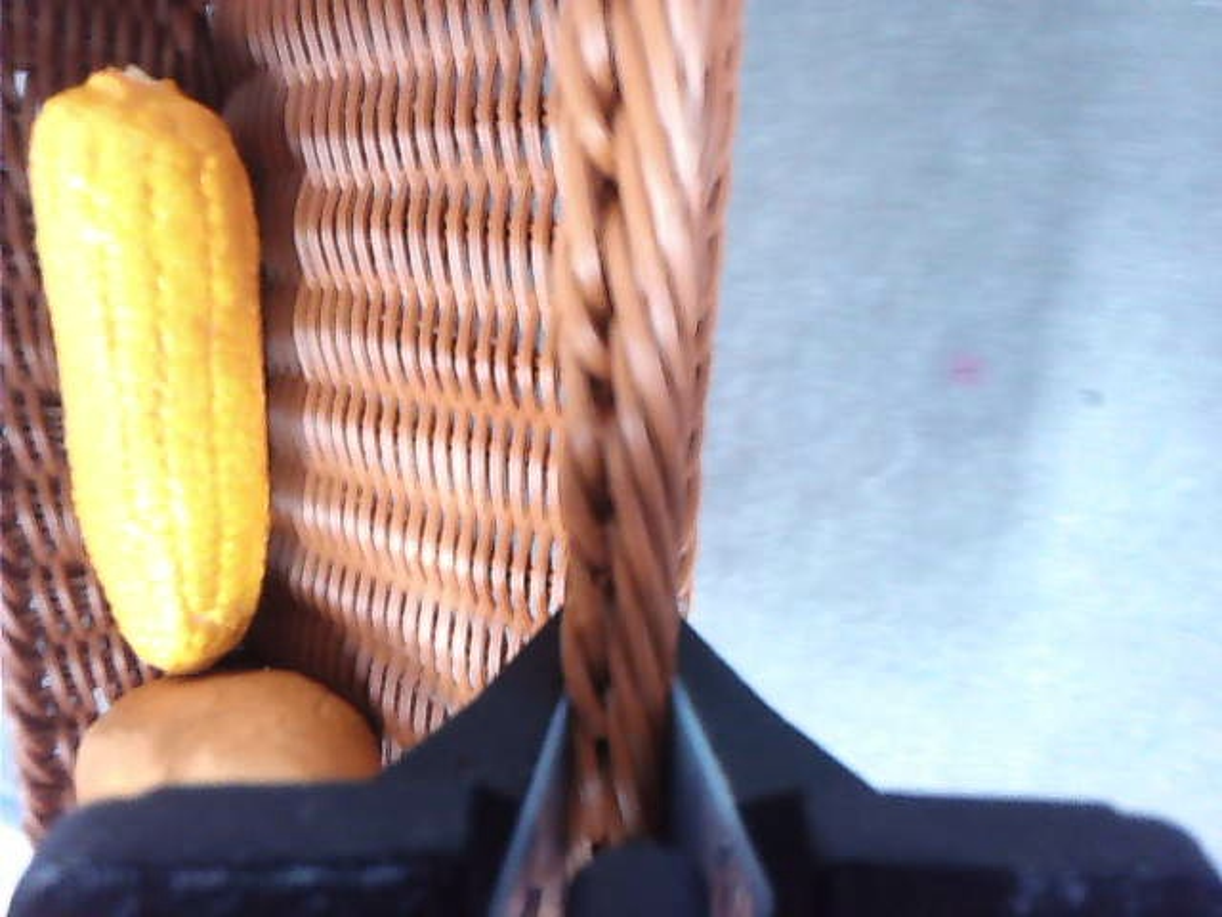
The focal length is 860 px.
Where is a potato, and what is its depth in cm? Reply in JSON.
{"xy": [226, 732], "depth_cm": 19.7}
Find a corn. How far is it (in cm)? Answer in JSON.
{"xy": [149, 363], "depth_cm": 18.8}
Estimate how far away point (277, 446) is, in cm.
21.7
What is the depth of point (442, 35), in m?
0.173
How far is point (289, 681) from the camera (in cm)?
21.3
